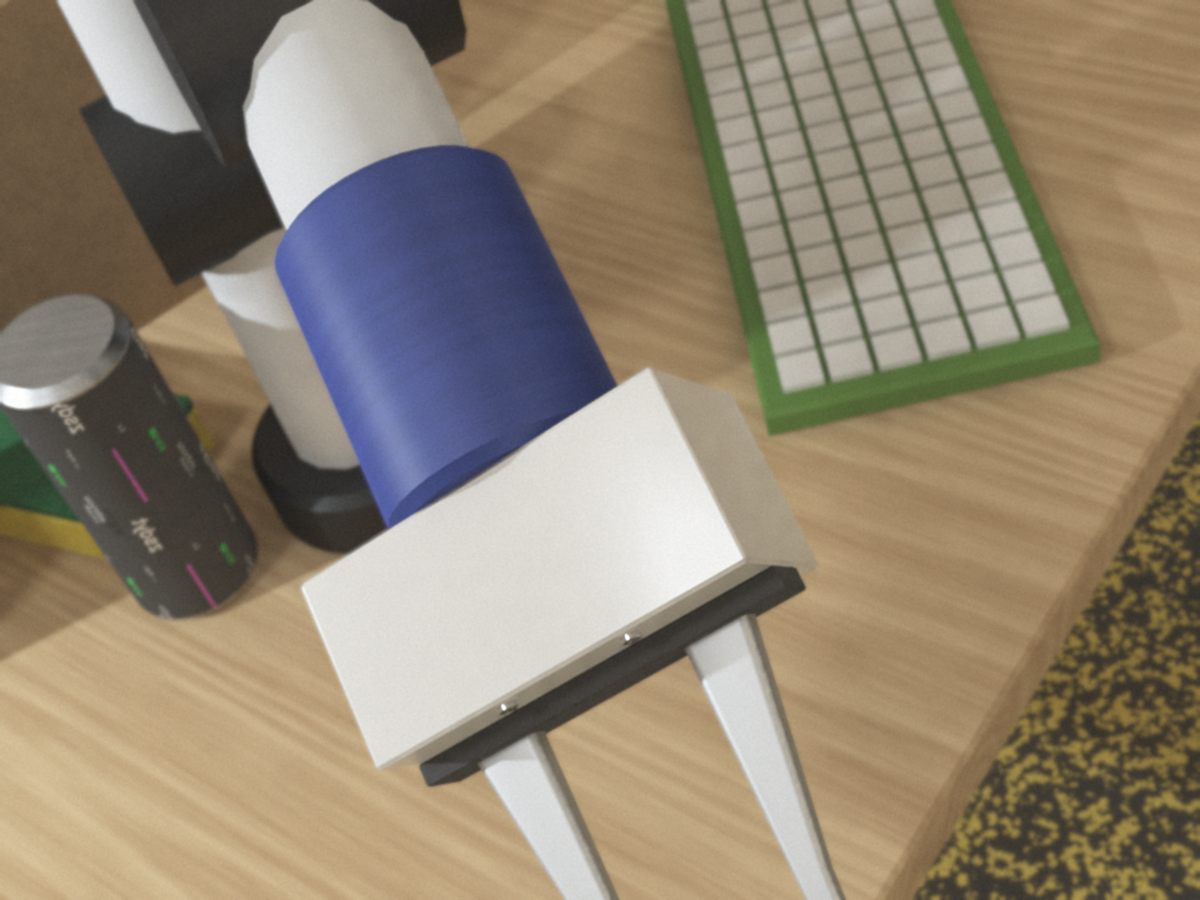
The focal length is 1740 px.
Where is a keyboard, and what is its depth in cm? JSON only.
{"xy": [871, 207], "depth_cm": 73.1}
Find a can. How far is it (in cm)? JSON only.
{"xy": [124, 455], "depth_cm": 60.9}
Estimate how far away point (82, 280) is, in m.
0.769
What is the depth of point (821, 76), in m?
0.790
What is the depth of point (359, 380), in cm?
39.9
